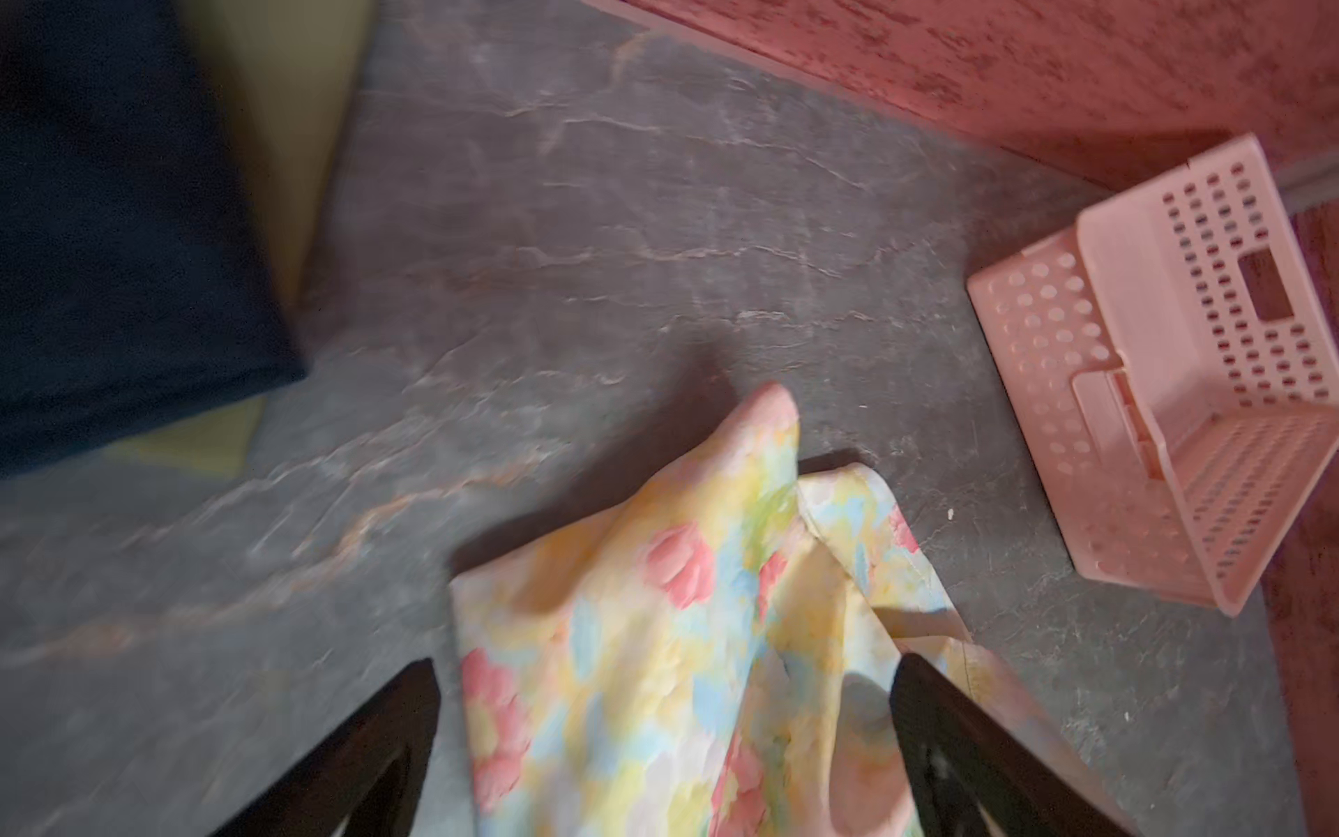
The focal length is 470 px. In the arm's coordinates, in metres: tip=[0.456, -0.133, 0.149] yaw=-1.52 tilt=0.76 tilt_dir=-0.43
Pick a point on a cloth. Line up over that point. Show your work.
Cloth: pixel (685, 643)
Where the gripper would land: (564, 598)
Error right in the picture ~ 0.045 m
Error up in the picture ~ -0.016 m
Picture right, in the arm's axes = (cos(yaw), sin(yaw)) = (cos(-1.52), sin(-1.52)) = (0.051, -0.999)
Picture up, in the arm's axes = (-sin(yaw), cos(yaw)) = (0.999, 0.051)
Move = error right * picture right + error up * picture up = 0.045 * (0.051, -0.999) + (-0.016) * (0.999, 0.051) = (-0.014, -0.046) m
Target = tip + move = (0.456, -0.133) + (-0.014, -0.046) = (0.442, -0.179) m
Distance to move = sqrt((-0.014)**2 + (-0.046)**2) = 0.048 m
Already lined up (within 0.02 m)? 0.048 >= 0.02, so no
